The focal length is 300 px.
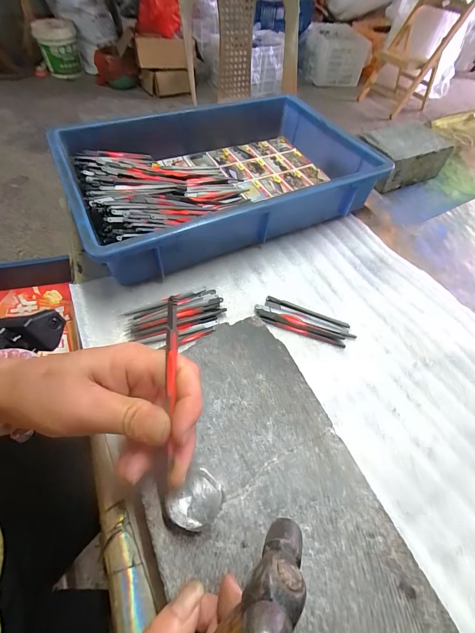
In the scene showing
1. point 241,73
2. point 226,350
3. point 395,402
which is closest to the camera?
point 226,350

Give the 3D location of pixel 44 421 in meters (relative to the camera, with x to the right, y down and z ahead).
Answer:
(-0.110, 0.060, 0.171)

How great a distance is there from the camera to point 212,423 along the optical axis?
0.24 meters

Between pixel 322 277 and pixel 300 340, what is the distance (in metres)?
0.10

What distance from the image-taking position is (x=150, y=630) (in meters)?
0.14

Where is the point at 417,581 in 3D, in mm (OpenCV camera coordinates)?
(114, 168, 190)

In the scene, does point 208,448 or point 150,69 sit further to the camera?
point 150,69

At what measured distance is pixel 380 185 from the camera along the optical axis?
52.5 cm

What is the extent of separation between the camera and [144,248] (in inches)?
12.86

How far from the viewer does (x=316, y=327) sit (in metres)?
0.36

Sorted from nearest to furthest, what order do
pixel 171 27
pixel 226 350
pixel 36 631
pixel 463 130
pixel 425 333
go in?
pixel 226 350
pixel 425 333
pixel 36 631
pixel 463 130
pixel 171 27

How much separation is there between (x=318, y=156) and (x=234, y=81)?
1.39 m

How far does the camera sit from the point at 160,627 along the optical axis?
0.14m

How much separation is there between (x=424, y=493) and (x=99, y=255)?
381 mm

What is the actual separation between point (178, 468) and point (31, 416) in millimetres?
90

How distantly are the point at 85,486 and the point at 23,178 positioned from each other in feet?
4.81

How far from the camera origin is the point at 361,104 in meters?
2.27

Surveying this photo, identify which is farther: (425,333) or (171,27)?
(171,27)

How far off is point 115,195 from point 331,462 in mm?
380

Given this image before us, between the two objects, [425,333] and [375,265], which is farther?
[375,265]

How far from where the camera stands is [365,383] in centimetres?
32.1

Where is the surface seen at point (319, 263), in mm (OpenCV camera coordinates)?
(114, -73, 418)

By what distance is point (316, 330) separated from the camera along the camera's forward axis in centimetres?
35.5
